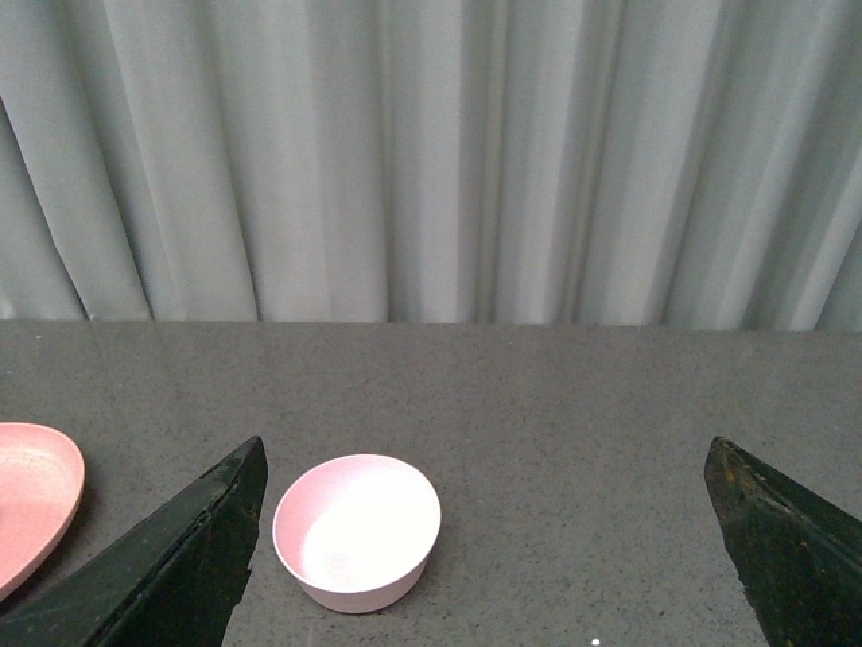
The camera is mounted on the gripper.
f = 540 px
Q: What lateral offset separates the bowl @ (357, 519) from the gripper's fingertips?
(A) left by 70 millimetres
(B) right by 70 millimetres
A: (A) left by 70 millimetres
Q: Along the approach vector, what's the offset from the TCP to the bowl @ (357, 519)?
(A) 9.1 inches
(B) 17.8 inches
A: (A) 9.1 inches
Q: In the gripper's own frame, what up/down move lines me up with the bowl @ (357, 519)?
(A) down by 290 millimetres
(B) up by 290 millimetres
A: (A) down by 290 millimetres
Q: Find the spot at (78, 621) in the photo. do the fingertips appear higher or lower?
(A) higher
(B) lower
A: (A) higher
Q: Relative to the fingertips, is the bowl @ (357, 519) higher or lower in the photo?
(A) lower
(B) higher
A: (A) lower
